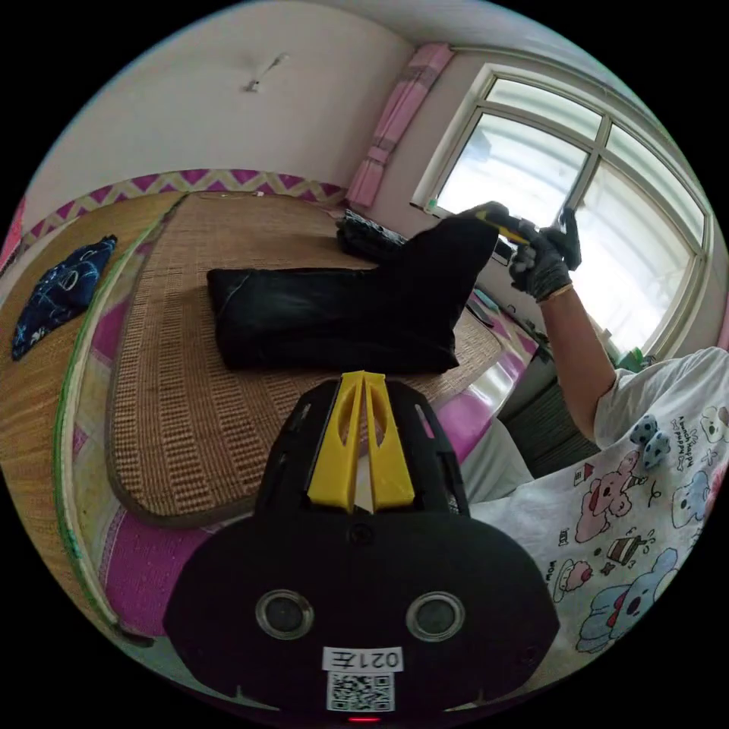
> Give me the depth of the spot at column 206, row 402. Report lengths in centimeters. No need to be exact. Use a full sentence.
The range from the camera to the spot at column 206, row 402 is 21 centimeters.
> Q: distance between the spot at column 314, row 208 and the spot at column 504, row 348? Report lengths in centimeters. No need to be exact. Use a full sentence.
The estimated distance from the spot at column 504, row 348 to the spot at column 314, row 208 is 152 centimeters.
> From this vantage point, how far off is the spot at column 504, row 348? Report lengths in centimeters. No need to be exact. Use a full sentence.
The z-distance from the camera to the spot at column 504, row 348 is 67 centimeters.
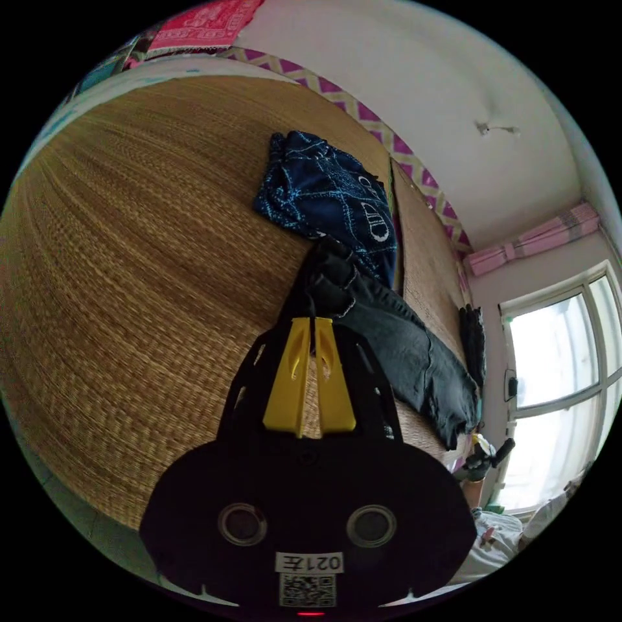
> Give me the depth of the spot at column 331, row 416. Report lengths in centimeters. No need to be exact. Use a full sentence.
The range from the camera to the spot at column 331, row 416 is 6 centimeters.
> Q: distance between the spot at column 430, row 239 and the spot at column 173, row 391? Report lengths in centimeters. No need to be exact. Use a full sentence.
The estimated distance from the spot at column 173, row 391 to the spot at column 430, row 239 is 117 centimeters.
> From this vantage point, how far off is the spot at column 175, row 390? Report lengths in centimeters. No need to be exact. Use a full sentence.
The z-distance from the camera to the spot at column 175, row 390 is 12 centimeters.
